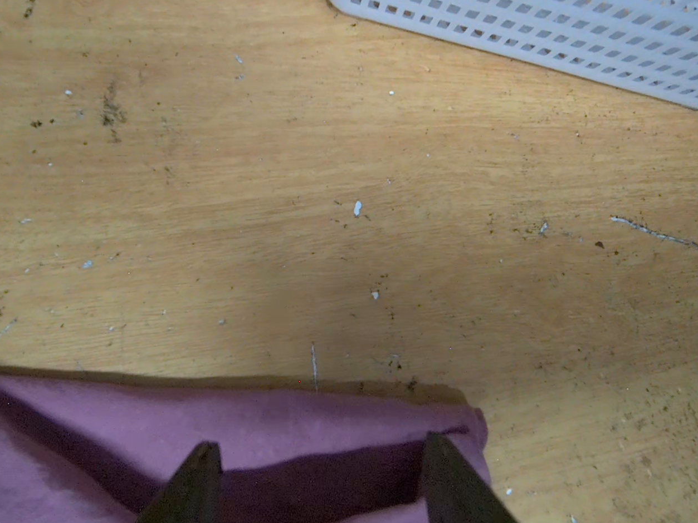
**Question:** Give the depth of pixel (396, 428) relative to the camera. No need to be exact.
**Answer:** About 181 mm.

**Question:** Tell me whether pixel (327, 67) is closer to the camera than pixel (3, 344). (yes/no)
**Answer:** No.

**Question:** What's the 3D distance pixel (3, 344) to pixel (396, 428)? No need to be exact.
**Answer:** About 183 mm.

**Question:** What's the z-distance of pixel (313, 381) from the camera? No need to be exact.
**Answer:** About 182 mm.

